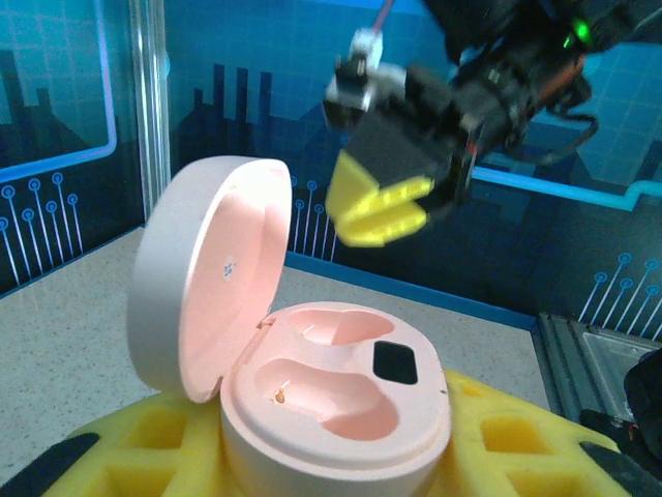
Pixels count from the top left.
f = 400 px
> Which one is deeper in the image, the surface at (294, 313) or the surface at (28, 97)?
The surface at (28, 97).
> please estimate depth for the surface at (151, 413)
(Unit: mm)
67 mm.
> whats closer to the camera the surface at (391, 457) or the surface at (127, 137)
The surface at (391, 457).
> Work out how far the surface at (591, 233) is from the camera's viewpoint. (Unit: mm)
595 mm.
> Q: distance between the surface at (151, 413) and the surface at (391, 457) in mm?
41 mm.
